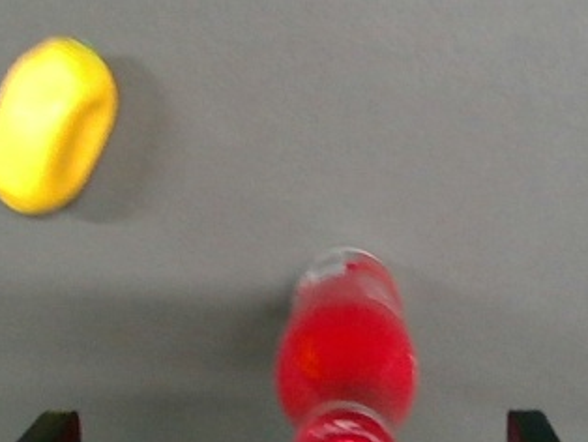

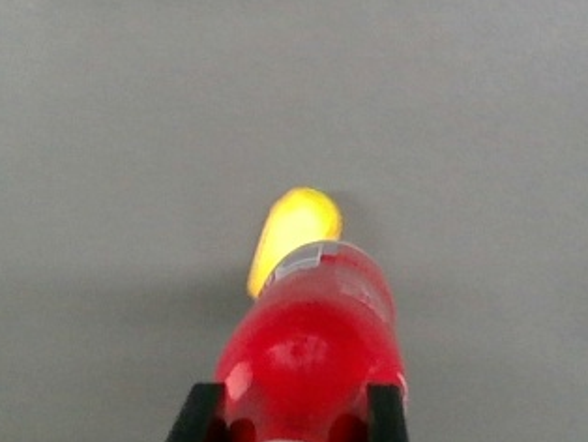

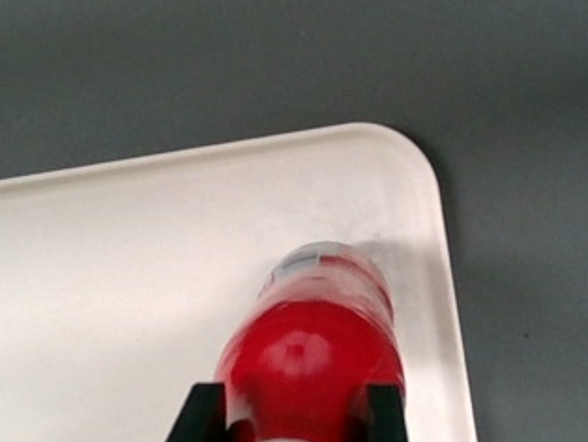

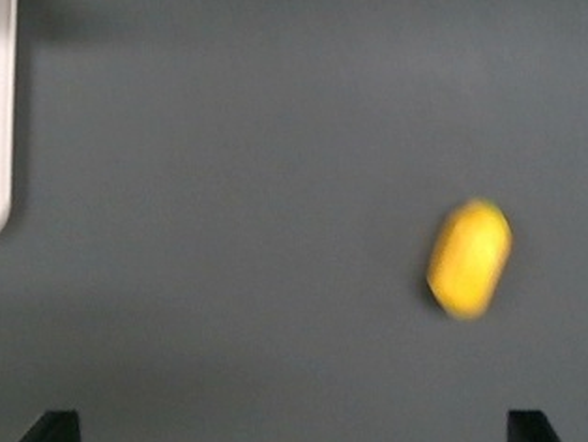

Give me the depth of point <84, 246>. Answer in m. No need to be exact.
Approximately 0.55 m.
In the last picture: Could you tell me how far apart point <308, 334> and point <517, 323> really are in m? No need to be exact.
Approximately 0.16 m.
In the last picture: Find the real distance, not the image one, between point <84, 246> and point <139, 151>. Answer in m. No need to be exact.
I get 0.08 m.
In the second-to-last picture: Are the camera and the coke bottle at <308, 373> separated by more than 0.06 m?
Yep.
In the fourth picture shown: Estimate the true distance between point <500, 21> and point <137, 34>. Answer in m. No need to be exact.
Somewhere around 0.27 m.
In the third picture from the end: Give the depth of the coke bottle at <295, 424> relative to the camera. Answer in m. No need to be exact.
About 0.14 m.
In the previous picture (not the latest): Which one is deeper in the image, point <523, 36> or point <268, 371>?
That would be point <523, 36>.
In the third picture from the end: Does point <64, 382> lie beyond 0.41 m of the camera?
Yep.
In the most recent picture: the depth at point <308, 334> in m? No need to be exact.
0.56 m from the camera.
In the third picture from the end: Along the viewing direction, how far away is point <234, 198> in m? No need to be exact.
Close to 0.48 m.
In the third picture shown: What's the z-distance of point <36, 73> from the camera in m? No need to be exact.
Estimated at 0.34 m.
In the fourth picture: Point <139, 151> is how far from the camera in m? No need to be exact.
About 0.54 m.
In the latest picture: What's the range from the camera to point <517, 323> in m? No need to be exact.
The camera is 0.56 m from point <517, 323>.
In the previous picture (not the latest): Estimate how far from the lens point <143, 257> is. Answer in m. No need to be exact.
Roughly 0.34 m.
